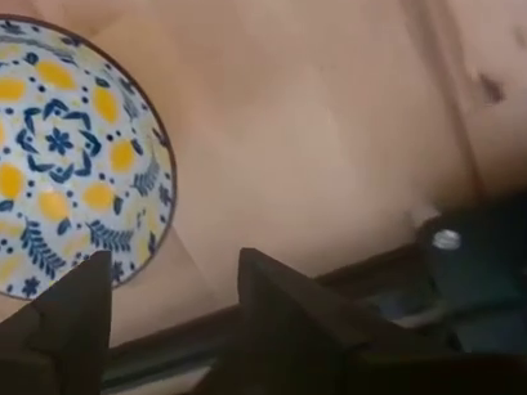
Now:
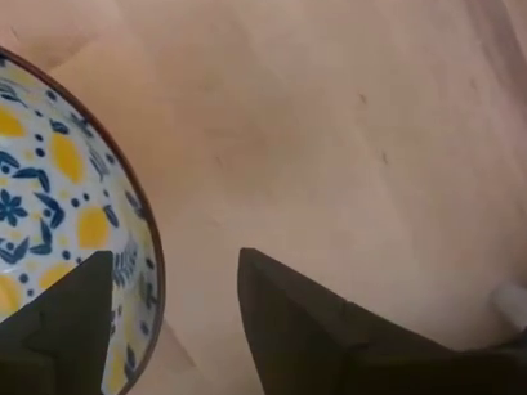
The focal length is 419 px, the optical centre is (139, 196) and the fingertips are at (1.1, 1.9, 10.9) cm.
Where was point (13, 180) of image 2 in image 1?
[63, 120]
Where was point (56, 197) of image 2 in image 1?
[95, 133]
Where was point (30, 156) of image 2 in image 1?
[76, 102]
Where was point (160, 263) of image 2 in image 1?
[174, 176]
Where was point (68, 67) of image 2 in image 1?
[106, 35]
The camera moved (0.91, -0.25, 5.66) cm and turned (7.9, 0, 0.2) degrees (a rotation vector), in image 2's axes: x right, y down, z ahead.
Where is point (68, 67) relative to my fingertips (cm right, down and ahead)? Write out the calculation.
Match in image 1: (106, 35)
Lens distortion: small
With the camera's turn undone = (106, 35) rotated by (-7.9, 0, -0.2) degrees = (107, 98)
Parallax in x = 107 - 68 = 39 px
Pixels from centre = 107 - 139 = -32 px
Depth = (focal length · move right - pixels from centre · move ahead) / parallax = (419 · 0.91 - (-32) · 5.66) / 39 = (381.29 - (-181.12)) / 39 = 562.41 / 39 = 14.4 cm
Right of the camera = (x - centre x) · depth / focal length = (68 - 139) · 14.4 / 419 = -2.4 cm
Down from the camera = (y - centre y) · depth / focal length = (67 - 196) · 14.4 / 419 = -4.4 cm
From the fingertips = (right, down, depth) - fingertips = (-2.4, -4.4, 14.4) - (1.1, 1.9, 10.9) = (-3.5, -6.3, 3.5) cm
Between the fingers? no
